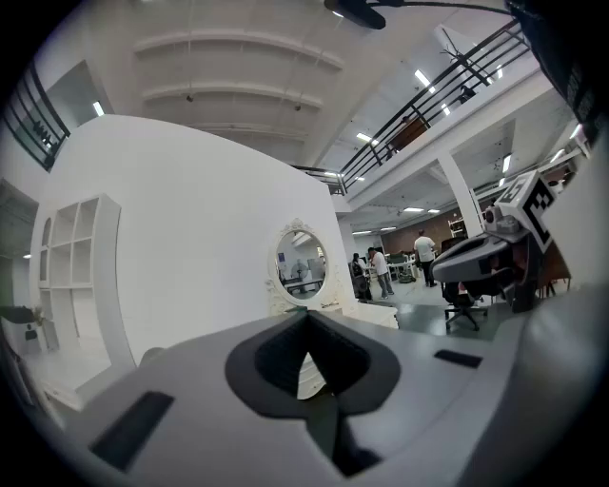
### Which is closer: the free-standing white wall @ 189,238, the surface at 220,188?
the free-standing white wall @ 189,238

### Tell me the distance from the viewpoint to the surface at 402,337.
0.06 meters

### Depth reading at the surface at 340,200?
3.88 meters

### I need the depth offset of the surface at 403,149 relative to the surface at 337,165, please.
-2.99 meters

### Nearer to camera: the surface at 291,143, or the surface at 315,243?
the surface at 315,243

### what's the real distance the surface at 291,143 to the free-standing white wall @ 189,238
5.67 meters

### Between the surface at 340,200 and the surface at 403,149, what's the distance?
2.05 meters

